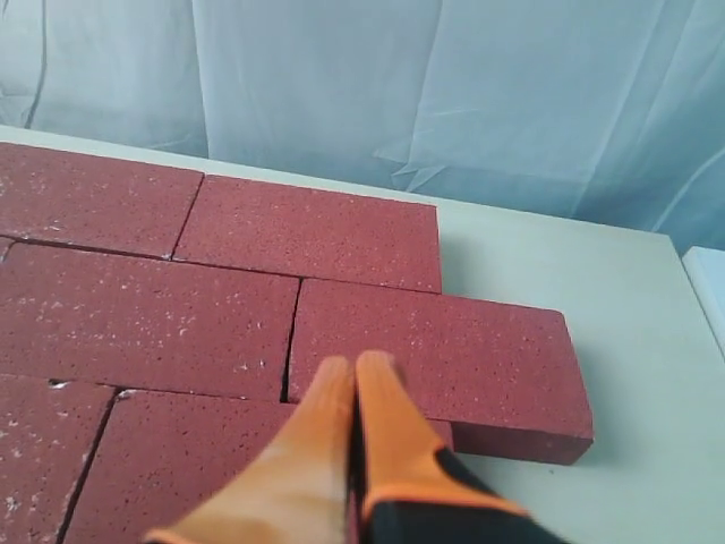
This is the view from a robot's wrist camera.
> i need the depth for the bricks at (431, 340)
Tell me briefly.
Around 459 mm.
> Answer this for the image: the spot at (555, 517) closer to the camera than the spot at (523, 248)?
Yes
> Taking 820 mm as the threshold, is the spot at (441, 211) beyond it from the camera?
No
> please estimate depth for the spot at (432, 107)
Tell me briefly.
I'd estimate 635 mm.
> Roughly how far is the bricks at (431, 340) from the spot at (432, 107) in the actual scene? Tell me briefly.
Approximately 295 mm.
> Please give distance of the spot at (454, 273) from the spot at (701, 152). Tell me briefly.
Estimated: 334 mm.
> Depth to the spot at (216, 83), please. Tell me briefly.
About 628 mm from the camera.
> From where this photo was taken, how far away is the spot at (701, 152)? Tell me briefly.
Looks like 652 mm.
